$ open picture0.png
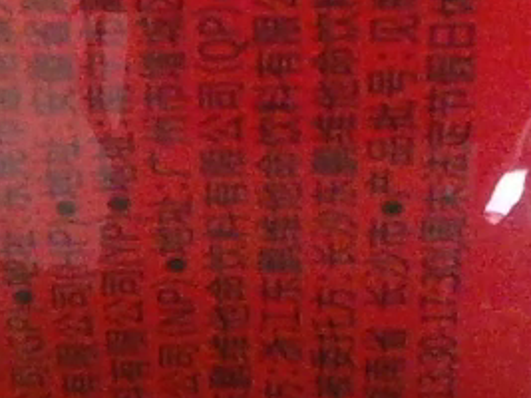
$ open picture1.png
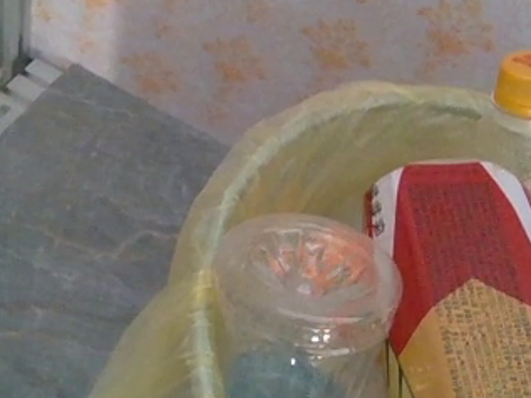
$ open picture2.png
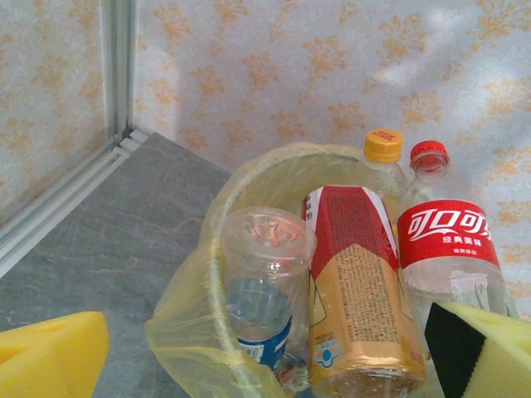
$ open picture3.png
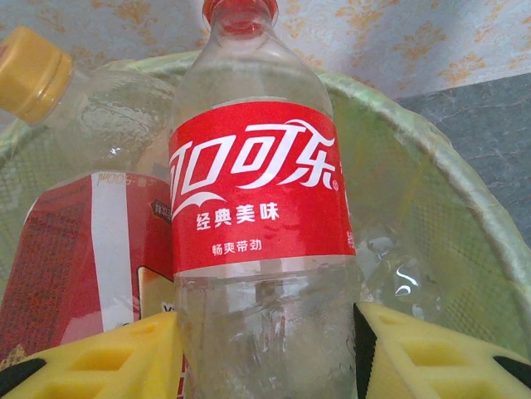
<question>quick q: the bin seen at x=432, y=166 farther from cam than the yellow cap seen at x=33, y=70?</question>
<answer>Yes.</answer>
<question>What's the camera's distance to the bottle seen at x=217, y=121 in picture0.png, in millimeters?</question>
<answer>56 mm.</answer>
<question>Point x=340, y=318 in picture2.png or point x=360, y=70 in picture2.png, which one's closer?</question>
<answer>Point x=340, y=318 in picture2.png.</answer>
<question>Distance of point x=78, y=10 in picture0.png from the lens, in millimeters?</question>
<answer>It's 53 mm away.</answer>
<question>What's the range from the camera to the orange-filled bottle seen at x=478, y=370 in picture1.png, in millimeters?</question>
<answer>I'd say 204 mm.</answer>
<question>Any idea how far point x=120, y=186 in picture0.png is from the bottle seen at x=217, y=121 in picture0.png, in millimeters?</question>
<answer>They're about 9 mm apart.</answer>
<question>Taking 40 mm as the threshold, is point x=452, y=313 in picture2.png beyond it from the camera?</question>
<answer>Yes.</answer>
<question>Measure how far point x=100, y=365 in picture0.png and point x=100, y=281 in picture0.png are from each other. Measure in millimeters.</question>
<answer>My estimate is 7 mm.</answer>
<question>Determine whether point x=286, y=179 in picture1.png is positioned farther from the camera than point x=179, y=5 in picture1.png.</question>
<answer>No.</answer>
